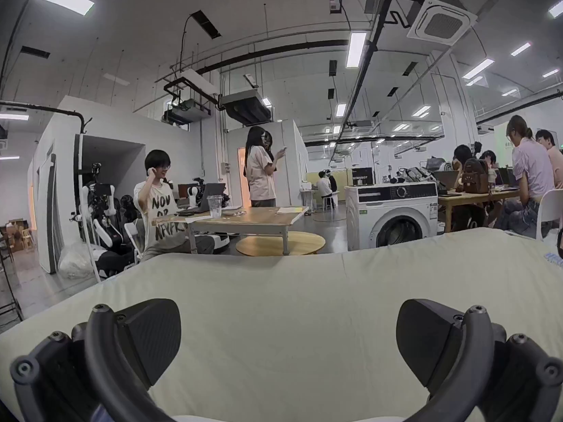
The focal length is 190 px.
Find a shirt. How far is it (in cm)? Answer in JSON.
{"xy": [261, 183], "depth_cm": 231.9}
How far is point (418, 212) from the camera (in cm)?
107.4
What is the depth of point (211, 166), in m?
5.643
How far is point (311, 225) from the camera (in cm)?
432.9
